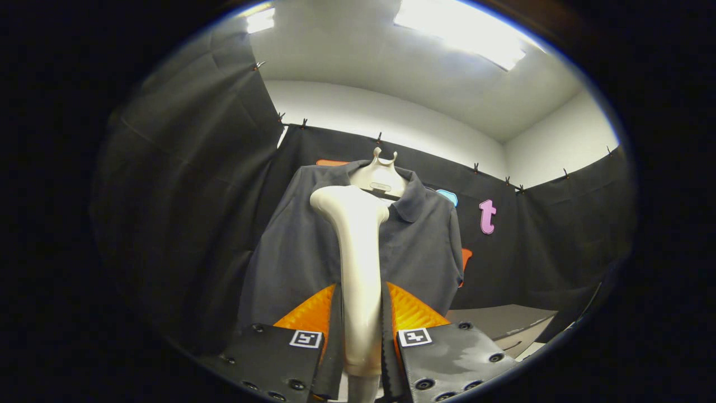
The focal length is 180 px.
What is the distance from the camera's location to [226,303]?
25.75 inches

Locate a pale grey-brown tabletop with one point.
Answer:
(503, 322)

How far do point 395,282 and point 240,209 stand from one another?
3.186ft

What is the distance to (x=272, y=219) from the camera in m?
0.352

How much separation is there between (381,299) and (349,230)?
0.068 metres

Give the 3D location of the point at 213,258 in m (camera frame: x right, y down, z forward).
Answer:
(-0.735, 0.277, 0.638)

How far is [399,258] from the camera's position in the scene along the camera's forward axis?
0.370 meters

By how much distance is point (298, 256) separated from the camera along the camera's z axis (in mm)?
341

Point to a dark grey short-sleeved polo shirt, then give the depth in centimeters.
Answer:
(296, 246), 34.7 centimeters

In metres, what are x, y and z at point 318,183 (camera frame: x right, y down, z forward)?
(-0.104, -0.066, 0.411)

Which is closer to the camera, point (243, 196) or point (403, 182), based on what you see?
point (403, 182)

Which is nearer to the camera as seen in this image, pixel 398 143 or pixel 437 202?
pixel 437 202

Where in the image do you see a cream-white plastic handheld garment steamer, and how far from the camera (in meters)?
[358, 268], 0.128 meters

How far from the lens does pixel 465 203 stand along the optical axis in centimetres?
118.5

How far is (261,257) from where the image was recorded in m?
0.303

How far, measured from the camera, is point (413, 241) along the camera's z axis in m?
0.389

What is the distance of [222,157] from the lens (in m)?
0.666

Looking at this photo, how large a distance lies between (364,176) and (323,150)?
95.3cm

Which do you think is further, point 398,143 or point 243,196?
point 398,143

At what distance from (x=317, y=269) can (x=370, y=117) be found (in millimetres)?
2220
